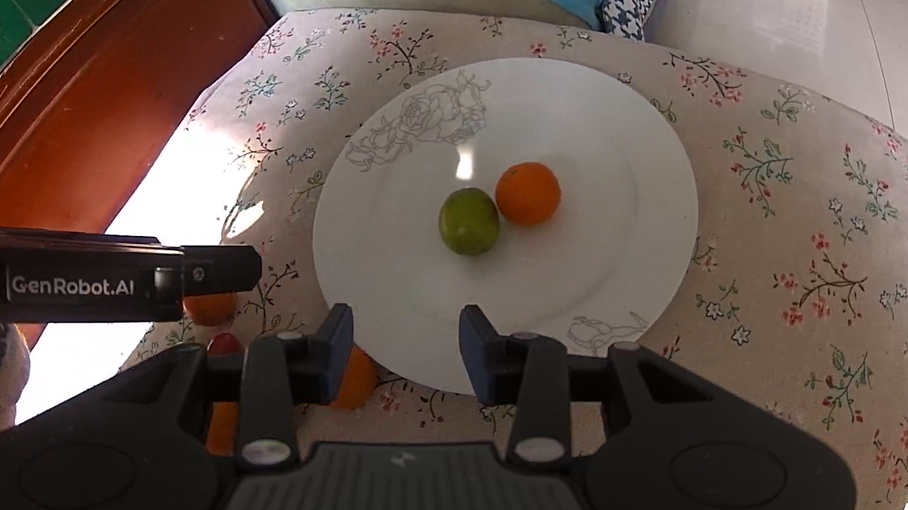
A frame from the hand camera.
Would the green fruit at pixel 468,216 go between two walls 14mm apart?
No
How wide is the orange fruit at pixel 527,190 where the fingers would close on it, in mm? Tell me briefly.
About 31mm, judging by the image.
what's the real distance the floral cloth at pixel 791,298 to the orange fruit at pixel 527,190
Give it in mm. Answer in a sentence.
They're about 147mm apart.
